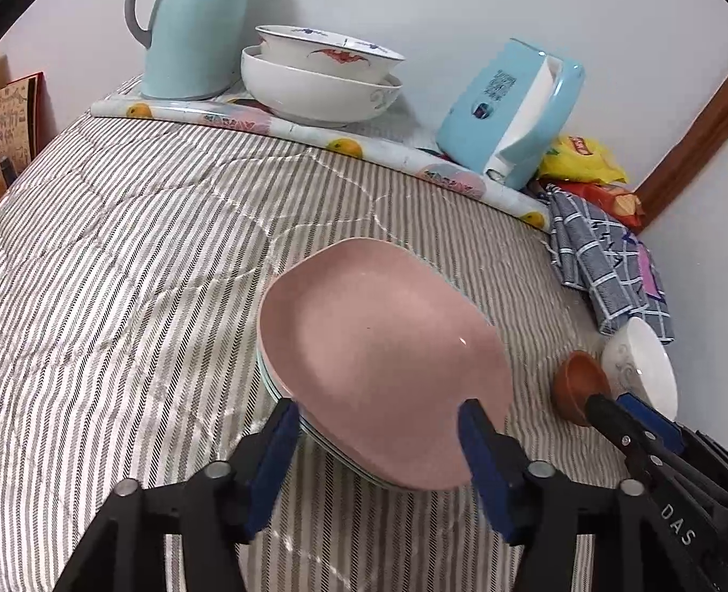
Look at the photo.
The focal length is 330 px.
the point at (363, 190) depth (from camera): 311 millimetres.
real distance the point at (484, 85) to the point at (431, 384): 364 millimetres.
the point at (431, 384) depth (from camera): 189 millimetres.
